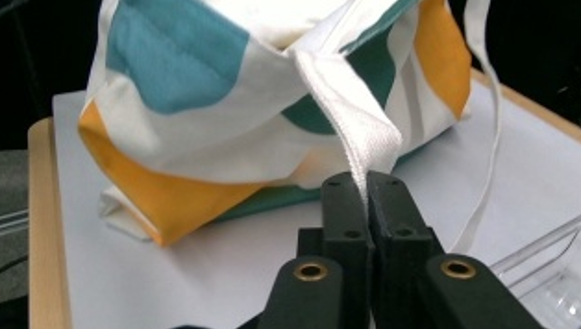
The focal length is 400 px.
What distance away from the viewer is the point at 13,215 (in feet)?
4.254

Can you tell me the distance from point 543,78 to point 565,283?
145.8cm

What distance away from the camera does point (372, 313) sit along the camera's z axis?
0.272ft

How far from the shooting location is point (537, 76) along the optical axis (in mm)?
1465

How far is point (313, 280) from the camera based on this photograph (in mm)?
66

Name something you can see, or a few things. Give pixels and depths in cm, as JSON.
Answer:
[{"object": "flat white strap", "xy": [356, 135], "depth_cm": 11.6}]

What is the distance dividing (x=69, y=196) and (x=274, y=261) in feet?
0.631

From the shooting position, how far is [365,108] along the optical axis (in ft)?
0.419

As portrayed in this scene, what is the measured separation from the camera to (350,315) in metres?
0.078

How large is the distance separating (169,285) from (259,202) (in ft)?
0.300

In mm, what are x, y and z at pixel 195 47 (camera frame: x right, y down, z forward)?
(-41, -51, 182)

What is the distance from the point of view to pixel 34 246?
13.11 inches

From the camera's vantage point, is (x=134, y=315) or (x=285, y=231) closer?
(x=134, y=315)

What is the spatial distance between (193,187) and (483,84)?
44.4 cm

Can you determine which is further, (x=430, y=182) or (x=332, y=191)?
(x=430, y=182)

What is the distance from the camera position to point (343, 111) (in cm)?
12.1

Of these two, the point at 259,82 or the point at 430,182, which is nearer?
the point at 259,82

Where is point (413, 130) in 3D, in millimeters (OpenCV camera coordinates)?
(110, -30, 351)
